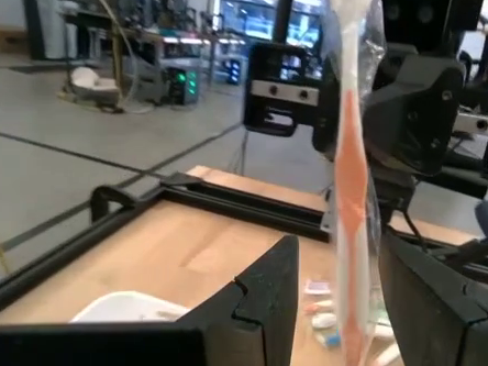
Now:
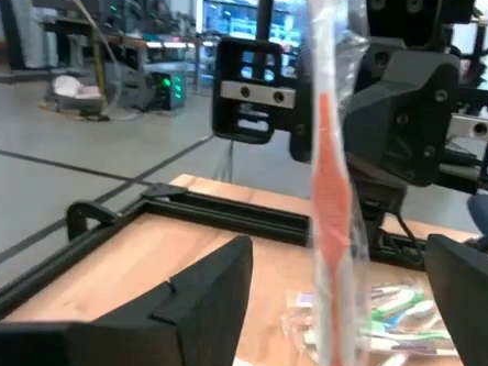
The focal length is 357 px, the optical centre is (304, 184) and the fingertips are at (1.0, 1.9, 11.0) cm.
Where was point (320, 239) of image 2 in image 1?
[342, 208]
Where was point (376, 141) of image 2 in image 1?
[389, 133]
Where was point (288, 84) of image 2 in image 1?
[312, 83]
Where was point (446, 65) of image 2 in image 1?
[452, 68]
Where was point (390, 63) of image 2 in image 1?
[403, 66]
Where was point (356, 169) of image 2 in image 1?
[372, 157]
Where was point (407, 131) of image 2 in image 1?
[416, 126]
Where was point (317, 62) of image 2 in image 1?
[344, 66]
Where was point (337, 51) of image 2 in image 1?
[360, 57]
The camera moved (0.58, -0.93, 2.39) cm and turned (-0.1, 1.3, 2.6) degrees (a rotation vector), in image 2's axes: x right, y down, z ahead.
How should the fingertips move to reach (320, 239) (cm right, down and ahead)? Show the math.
Same point in image 1: (342, 208)
Lens distortion: small
With the camera's turn undone = (342, 208) rotated by (0.1, -1.3, -2.6) degrees = (335, 206)
Shift in y = 206 - 239 = -33 px
Pixels from centre = 206 - 184 = 22 px
Depth = (focal length × move down - pixels from centre × move ahead) / shift = (357 × (-0.93) - 22 × 2.39) / (-33) = (-332.01 - 52.58) / (-33) = -384.59 / (-33) = 11.7 cm
Right of the camera = (x - centre x) × depth / focal length = (320 - 304) × 11.7 / 357 = 0.5 cm
Down from the camera = (y - centre y) × depth / focal length = (239 - 184) × 11.7 / 357 = 1.8 cm
Offset = (right, down, depth) - fingertips = (0.5, 1.8, 11.7) - (1.0, 1.9, 11.0) = (-0.5, -0.1, 0.7) cm
Would closing now pinch that exact spot? maybe
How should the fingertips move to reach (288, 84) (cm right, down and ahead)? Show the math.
Same point in image 1: (312, 83)
Lens distortion: small
With the camera's turn undone = (312, 83) rotated by (0.1, -1.3, -2.6) degrees = (299, 82)
Shift in x = 299 - 288 = 11 px
Pixels from centre = 299 - 304 = -5 px
Depth = (focal length × move right - pixels from centre × move ahead) / shift = (357 × 0.58 - (-5) × 2.39) / 11 = (207.06 - (-11.95)) / 11 = 219.01 / 11 = 19.9 cm
Right of the camera = (x - centre x) × depth / focal length = (288 - 304) × 19.9 / 357 = -0.9 cm
Down from the camera = (y - centre y) × depth / focal length = (84 - 184) × 19.9 / 357 = -5.6 cm
Offset = (right, down, depth) - fingertips = (-0.9, -5.6, 19.9) - (1.0, 1.9, 11.0) = (-1.9, -7.5, 8.9) cm
Would closing now pinch that exact spot? no
